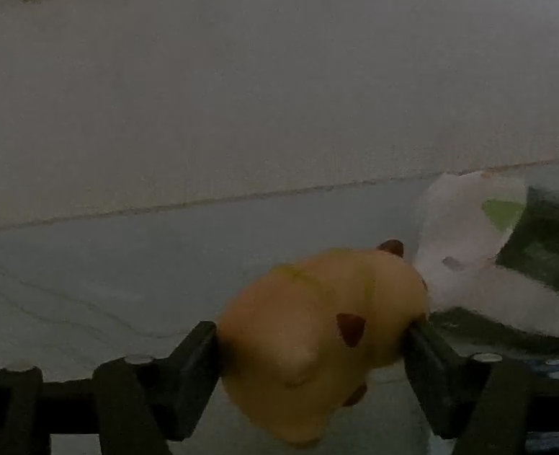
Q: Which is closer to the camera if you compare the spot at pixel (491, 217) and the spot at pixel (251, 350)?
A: the spot at pixel (251, 350)
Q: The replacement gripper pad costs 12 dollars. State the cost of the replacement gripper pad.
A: 12 dollars
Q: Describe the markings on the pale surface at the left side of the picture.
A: The surface has thin, wavy grey lines running across it.
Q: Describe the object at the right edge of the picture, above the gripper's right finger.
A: It is a crumpled, shiny piece that looks like plastic packaging, whitish with green and dark areas.
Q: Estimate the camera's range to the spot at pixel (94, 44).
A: 16.0in
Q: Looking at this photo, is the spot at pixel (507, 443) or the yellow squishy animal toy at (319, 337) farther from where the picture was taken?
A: the yellow squishy animal toy at (319, 337)
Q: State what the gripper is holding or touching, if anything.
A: A soft yellow-orange toy with brown spots
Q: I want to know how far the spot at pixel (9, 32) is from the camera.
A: 17.0in
